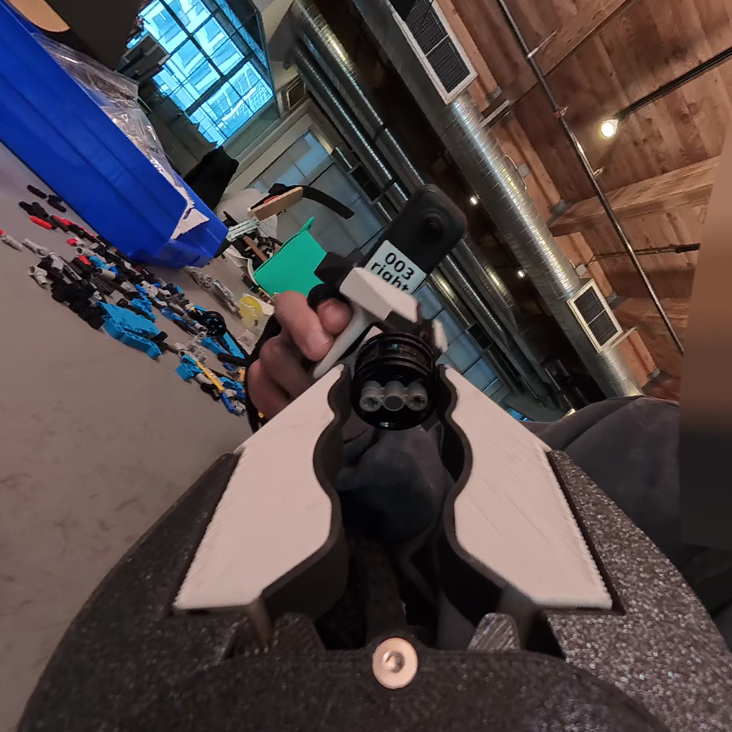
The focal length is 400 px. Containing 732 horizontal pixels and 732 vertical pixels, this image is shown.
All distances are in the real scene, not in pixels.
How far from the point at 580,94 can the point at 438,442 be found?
12.932ft

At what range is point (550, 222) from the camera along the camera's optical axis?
162.52 inches

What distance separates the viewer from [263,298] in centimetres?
132.7

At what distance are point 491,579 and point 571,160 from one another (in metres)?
4.60

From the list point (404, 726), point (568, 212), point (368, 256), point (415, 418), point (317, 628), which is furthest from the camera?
point (568, 212)

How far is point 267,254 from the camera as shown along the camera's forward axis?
302.5 cm

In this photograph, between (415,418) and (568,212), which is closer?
(415,418)

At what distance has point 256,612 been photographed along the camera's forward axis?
6.0cm

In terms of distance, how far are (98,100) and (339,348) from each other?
58.1 centimetres

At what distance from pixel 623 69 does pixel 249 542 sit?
3892 mm

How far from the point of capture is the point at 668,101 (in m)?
2.69

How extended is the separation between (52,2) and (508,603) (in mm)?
565

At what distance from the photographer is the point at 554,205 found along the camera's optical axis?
168.02 inches

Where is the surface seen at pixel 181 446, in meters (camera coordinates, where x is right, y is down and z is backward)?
(-0.130, 0.060, -0.290)

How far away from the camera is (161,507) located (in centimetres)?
22.6

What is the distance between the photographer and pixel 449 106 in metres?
3.42

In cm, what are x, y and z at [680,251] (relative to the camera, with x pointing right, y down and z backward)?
(263.2, -93.4, -320.0)

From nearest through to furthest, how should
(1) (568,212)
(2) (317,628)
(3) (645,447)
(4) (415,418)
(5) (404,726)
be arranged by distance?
(5) (404,726)
(4) (415,418)
(2) (317,628)
(3) (645,447)
(1) (568,212)

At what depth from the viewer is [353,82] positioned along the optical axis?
16.857 feet

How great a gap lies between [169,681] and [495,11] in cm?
463.5

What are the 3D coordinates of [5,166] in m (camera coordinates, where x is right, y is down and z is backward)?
(-0.343, -0.186, -0.438)

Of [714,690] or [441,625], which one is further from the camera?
[441,625]

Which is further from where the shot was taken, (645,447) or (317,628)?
(645,447)
